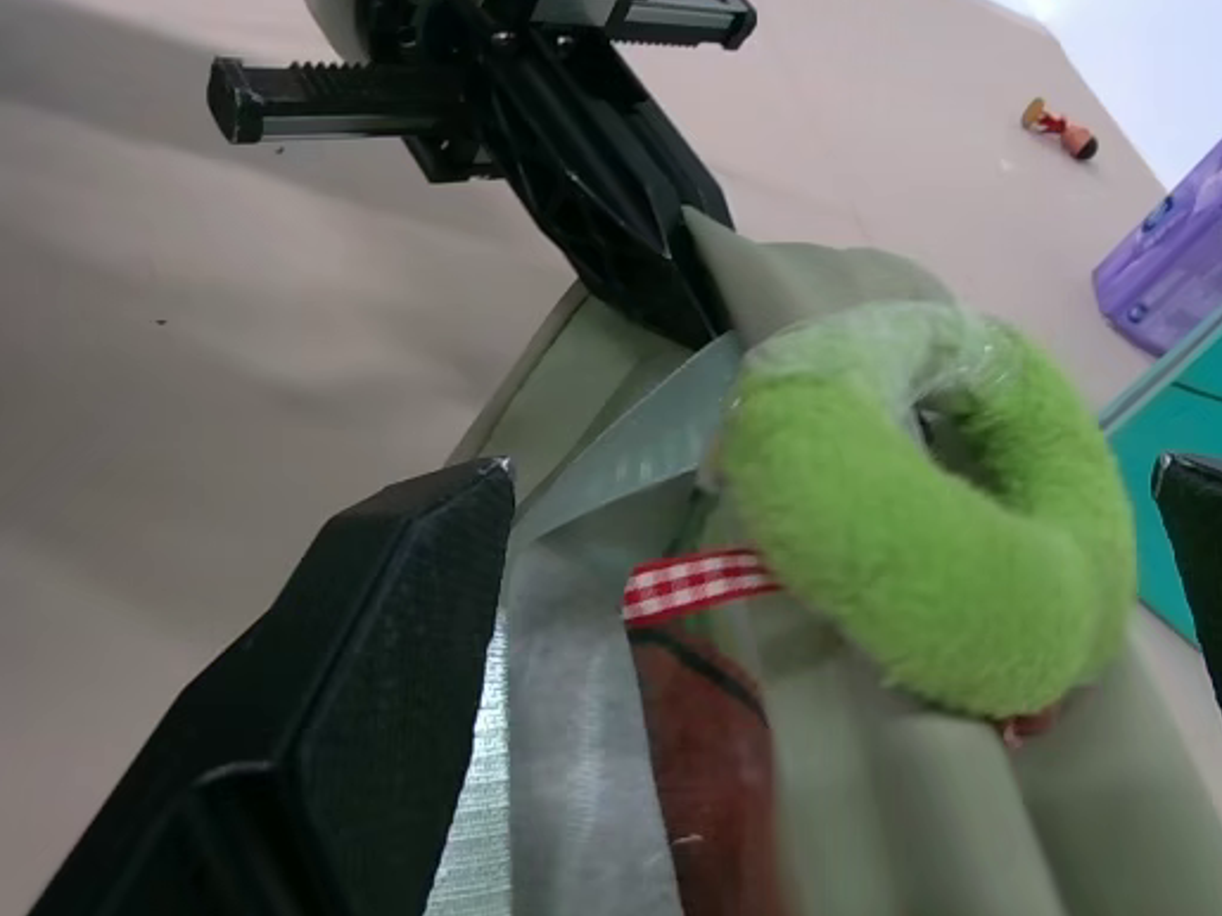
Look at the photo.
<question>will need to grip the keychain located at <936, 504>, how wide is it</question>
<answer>The keychain located at <936, 504> is approximately 5.9 cm in width.</answer>
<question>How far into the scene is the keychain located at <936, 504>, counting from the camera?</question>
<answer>The distance between the lens and the keychain located at <936, 504> is 11.4 cm.</answer>
